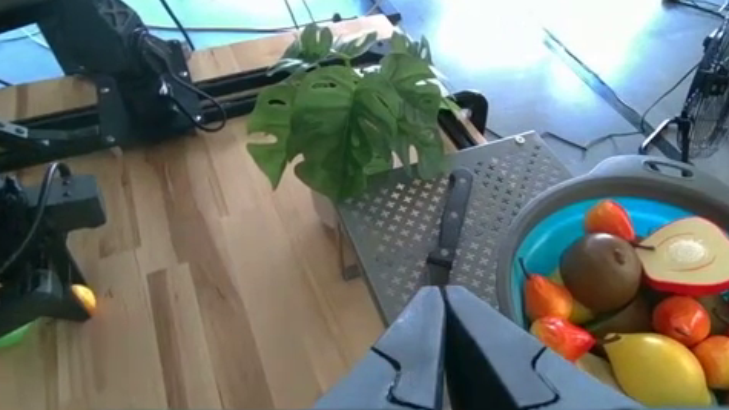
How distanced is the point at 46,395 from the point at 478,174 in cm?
43.8

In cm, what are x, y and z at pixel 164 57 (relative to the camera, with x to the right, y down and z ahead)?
(-24.5, -18.1, 63.5)

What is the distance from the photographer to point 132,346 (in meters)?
0.492

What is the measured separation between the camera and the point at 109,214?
600mm

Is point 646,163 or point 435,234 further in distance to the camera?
point 435,234

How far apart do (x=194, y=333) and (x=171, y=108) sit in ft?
1.032

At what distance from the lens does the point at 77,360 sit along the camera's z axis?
48.3 cm

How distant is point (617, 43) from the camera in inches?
93.48

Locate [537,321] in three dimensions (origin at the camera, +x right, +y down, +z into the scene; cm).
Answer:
(10.4, 7.0, 28.9)

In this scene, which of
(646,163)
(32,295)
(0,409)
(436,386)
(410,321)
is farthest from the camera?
(0,409)

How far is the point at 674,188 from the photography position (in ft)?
1.078

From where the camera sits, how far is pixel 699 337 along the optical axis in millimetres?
275

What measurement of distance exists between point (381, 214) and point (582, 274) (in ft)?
0.569

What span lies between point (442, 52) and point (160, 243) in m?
2.001

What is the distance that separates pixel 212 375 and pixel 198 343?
0.124 feet

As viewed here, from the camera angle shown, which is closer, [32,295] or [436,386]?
[436,386]

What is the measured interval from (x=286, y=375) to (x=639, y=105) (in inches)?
83.24

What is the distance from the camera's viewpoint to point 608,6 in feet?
8.536

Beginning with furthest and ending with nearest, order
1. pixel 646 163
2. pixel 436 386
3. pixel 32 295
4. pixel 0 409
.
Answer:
pixel 0 409 → pixel 32 295 → pixel 646 163 → pixel 436 386

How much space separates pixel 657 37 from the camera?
7.901 feet

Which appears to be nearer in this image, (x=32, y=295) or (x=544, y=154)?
(x=32, y=295)

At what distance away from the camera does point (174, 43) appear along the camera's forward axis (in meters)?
0.786

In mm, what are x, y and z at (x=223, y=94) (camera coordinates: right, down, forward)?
(-204, -161, 746)
